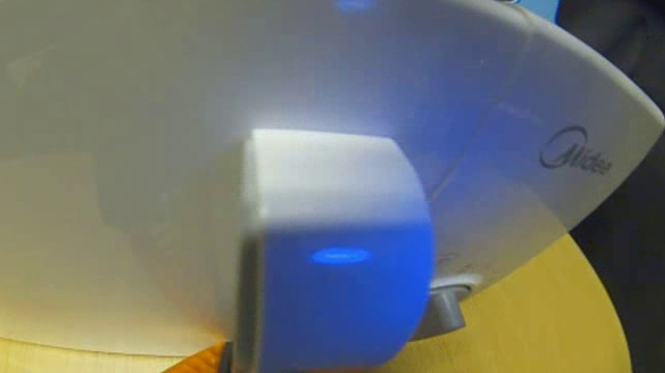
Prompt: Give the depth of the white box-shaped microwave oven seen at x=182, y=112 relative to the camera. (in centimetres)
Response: Along the camera's viewing axis, the white box-shaped microwave oven seen at x=182, y=112 is 5.3 cm out.

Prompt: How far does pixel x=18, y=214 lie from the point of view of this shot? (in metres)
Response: From the viewpoint of this photo, pixel x=18, y=214 is 0.057 m away.

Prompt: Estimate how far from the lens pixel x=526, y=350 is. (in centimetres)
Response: From the lens, pixel x=526, y=350 is about 23.7 cm away.

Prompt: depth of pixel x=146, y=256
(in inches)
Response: The camera is separated from pixel x=146, y=256 by 3.1 in.

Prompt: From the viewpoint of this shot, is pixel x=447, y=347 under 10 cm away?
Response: No.

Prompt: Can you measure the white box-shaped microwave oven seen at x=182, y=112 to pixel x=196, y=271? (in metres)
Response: The white box-shaped microwave oven seen at x=182, y=112 and pixel x=196, y=271 sit about 0.059 m from each other.

